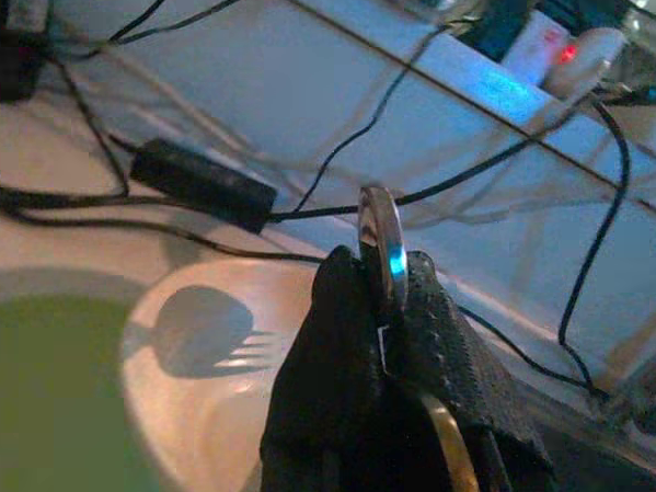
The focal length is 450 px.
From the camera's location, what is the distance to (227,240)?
39.0cm

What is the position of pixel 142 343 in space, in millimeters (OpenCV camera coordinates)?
(-71, 37, 170)

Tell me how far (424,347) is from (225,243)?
335 millimetres

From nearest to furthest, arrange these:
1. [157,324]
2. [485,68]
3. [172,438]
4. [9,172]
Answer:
1. [172,438]
2. [157,324]
3. [9,172]
4. [485,68]

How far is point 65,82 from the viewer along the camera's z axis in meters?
0.424

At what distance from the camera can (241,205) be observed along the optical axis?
1.355 feet

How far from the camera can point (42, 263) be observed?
0.872ft

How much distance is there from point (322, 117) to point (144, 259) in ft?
0.663

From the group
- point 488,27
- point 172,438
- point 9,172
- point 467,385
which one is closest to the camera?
point 467,385

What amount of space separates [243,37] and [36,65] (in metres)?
0.192

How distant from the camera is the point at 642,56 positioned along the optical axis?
405mm

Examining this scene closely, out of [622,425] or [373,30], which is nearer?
[373,30]

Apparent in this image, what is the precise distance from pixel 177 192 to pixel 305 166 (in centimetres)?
12.0

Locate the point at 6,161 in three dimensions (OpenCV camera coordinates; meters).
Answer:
(-0.240, -0.063, 0.331)

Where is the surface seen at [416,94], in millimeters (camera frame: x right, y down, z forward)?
(78, -132, 384)

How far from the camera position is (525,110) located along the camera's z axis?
37.3 centimetres

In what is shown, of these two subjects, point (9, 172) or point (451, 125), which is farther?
point (451, 125)

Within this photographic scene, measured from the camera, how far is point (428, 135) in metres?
0.395

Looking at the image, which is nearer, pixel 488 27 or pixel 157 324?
pixel 157 324

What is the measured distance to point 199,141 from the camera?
1.428 ft

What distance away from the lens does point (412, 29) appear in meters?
0.363

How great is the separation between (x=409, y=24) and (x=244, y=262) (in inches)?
10.13

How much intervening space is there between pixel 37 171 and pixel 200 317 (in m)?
0.230
